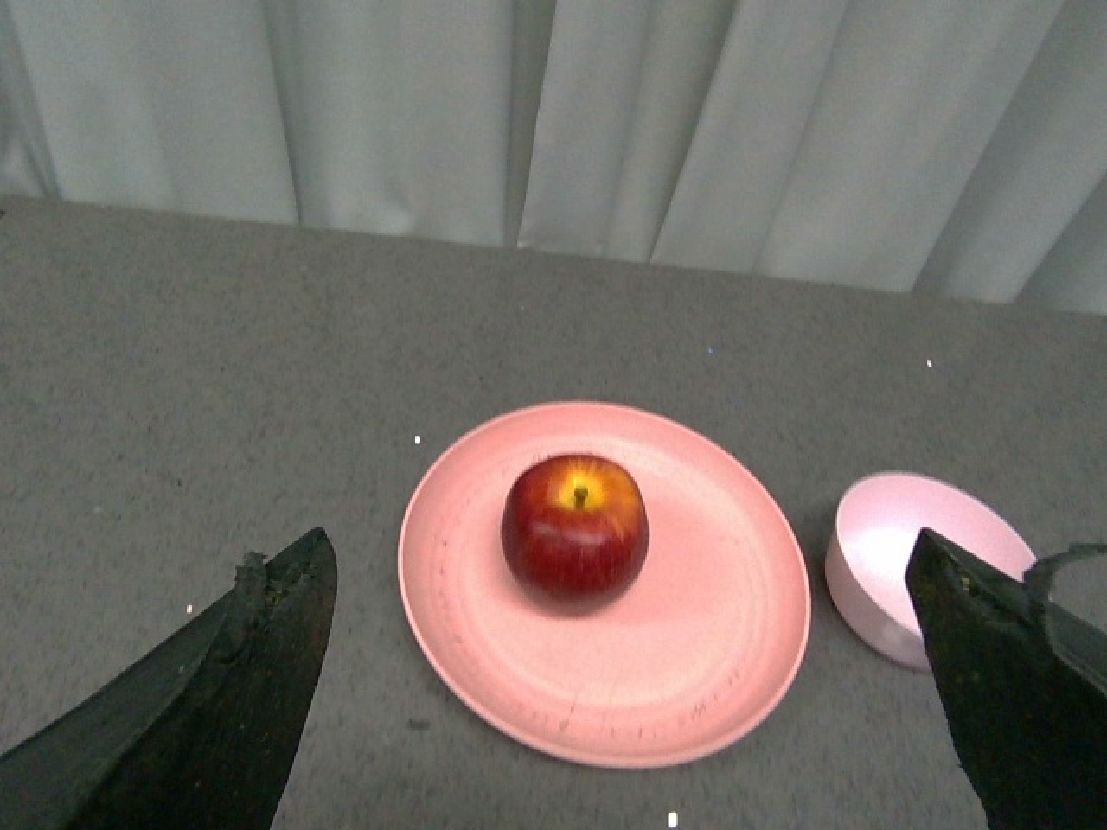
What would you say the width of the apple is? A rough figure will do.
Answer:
3 inches
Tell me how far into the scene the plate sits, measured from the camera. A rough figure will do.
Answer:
15 inches
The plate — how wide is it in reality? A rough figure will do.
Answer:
9 inches
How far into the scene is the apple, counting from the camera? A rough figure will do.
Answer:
13 inches
